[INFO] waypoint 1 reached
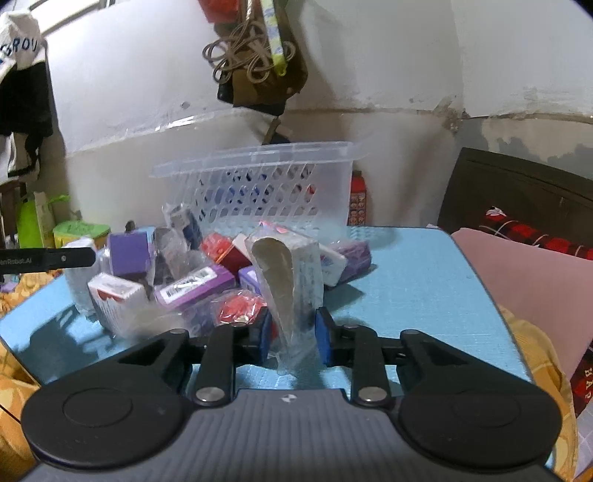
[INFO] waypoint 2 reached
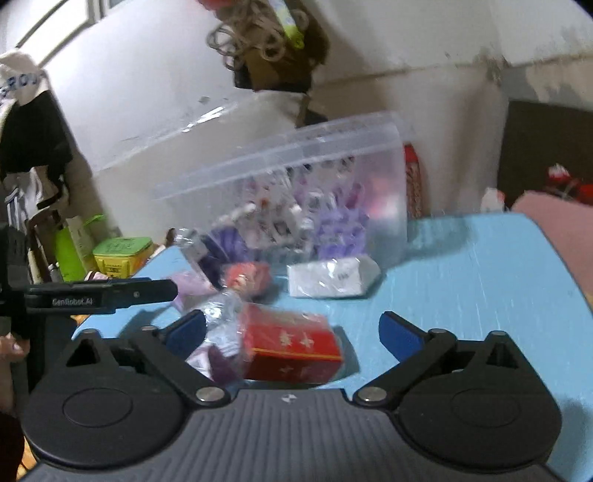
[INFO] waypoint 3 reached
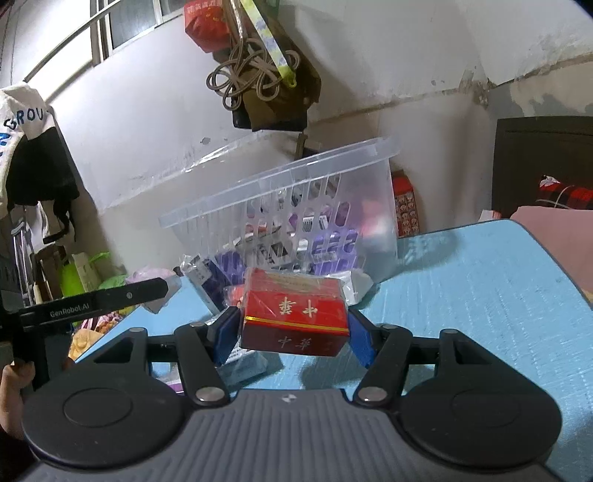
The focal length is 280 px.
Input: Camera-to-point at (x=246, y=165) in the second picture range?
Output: Looks like 0.21 m.
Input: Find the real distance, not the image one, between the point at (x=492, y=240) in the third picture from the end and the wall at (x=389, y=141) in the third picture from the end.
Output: I get 0.60 m.
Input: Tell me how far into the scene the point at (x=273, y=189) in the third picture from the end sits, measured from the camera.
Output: It's about 0.31 m away.
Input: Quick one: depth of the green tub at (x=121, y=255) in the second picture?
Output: About 0.95 m.
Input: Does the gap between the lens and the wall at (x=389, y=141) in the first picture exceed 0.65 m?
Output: Yes
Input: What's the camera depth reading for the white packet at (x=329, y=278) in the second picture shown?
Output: Maybe 0.23 m.
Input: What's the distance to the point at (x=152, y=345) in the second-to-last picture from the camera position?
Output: I'd say 0.08 m.
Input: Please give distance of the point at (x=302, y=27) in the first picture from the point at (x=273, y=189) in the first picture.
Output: Looks like 0.95 m.
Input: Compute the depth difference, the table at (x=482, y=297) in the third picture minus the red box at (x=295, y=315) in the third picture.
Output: The gap is 0.06 m.
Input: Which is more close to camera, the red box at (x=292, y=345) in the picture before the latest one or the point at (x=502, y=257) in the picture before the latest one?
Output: Looks like the red box at (x=292, y=345) in the picture before the latest one.
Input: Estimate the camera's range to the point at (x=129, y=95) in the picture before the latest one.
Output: Its depth is about 0.83 m.
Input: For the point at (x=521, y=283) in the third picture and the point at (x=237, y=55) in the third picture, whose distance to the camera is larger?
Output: The point at (x=237, y=55) in the third picture is deeper.
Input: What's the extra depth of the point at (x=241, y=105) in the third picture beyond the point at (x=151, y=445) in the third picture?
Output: It's 0.68 m farther away.
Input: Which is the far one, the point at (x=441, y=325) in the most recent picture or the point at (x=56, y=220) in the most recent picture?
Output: It's the point at (x=56, y=220) in the most recent picture.
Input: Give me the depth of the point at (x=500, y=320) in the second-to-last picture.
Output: The depth is 0.15 m.
